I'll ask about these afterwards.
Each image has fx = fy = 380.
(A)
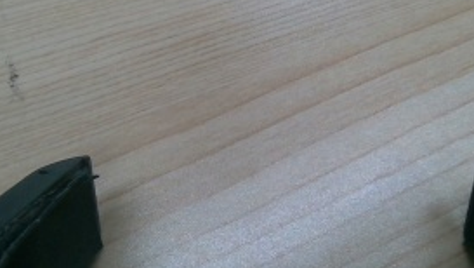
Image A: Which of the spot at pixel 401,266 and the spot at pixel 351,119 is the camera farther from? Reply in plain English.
It would be the spot at pixel 351,119.
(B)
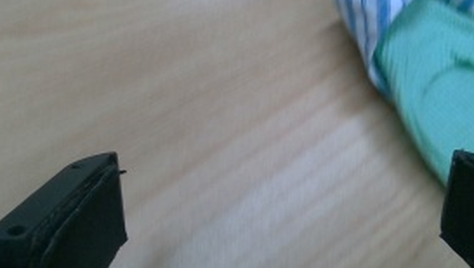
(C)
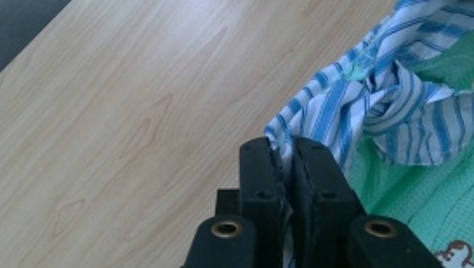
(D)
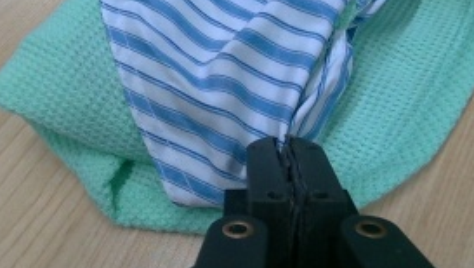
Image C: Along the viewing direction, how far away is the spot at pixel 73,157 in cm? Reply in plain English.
Maybe 28.9 cm.
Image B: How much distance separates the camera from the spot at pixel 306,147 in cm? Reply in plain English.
I'd estimate 14.9 cm.
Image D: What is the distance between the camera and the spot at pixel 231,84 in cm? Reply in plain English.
Its depth is about 10.3 cm.
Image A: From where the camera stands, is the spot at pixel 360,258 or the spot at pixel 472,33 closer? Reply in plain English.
the spot at pixel 360,258
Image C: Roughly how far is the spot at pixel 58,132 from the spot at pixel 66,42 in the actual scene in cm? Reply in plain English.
approx 10.4 cm
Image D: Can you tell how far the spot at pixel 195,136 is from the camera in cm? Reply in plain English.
10.4 cm, roughly.
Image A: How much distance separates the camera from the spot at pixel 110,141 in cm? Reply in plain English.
10.9 cm, roughly.
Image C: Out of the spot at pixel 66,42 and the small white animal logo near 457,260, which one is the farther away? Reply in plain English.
It would be the spot at pixel 66,42.
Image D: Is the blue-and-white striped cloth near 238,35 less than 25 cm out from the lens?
Yes.
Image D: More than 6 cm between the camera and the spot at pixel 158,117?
Yes.
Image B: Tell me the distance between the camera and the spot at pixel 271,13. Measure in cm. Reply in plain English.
I'd say 18.3 cm.
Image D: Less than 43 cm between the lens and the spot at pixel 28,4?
Yes.
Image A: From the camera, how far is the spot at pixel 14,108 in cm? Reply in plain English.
Looks like 11.6 cm.
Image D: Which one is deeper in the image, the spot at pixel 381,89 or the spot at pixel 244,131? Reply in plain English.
The more distant is the spot at pixel 381,89.
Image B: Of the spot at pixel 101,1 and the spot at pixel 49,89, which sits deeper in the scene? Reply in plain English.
My answer is the spot at pixel 101,1.
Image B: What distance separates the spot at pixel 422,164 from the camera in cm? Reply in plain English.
Close to 14.7 cm.
